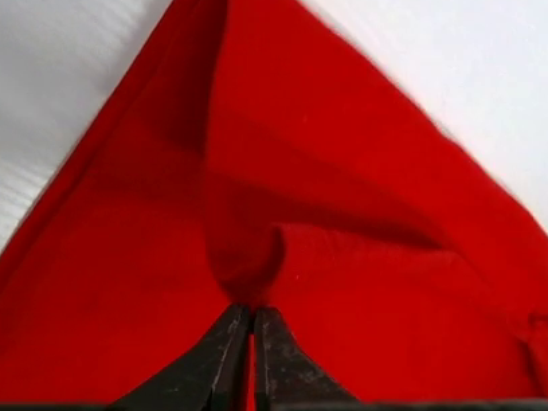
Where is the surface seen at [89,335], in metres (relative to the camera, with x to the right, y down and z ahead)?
(-0.082, 0.057, 0.227)

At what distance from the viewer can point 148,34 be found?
0.188 meters

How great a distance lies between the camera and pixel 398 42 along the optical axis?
0.810 feet

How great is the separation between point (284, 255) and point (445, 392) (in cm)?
24.8

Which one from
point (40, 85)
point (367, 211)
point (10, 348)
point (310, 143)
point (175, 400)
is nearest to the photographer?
point (175, 400)

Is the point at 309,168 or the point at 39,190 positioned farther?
the point at 309,168

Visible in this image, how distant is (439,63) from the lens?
0.266 m

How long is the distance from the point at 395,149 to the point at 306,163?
0.053m

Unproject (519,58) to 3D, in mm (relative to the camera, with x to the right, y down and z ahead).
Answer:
(135, -80, 295)

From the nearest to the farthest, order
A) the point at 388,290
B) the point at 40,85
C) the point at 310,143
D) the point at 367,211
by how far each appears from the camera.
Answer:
1. the point at 40,85
2. the point at 310,143
3. the point at 367,211
4. the point at 388,290

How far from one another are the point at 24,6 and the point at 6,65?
1.9 cm

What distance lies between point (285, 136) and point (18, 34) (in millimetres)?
113

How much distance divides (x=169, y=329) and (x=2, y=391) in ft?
0.250

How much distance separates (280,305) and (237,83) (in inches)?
4.87

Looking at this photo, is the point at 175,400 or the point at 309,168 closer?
the point at 175,400

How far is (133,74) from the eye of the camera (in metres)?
0.191

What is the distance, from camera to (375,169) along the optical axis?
274 mm

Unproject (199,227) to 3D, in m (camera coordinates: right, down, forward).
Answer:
(-0.033, 0.010, 0.234)

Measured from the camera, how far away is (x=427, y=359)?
0.390 m

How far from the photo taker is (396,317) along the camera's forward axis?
1.144 feet

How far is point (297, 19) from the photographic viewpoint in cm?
21.4

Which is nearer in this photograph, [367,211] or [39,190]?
[39,190]

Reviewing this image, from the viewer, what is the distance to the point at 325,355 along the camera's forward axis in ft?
1.057
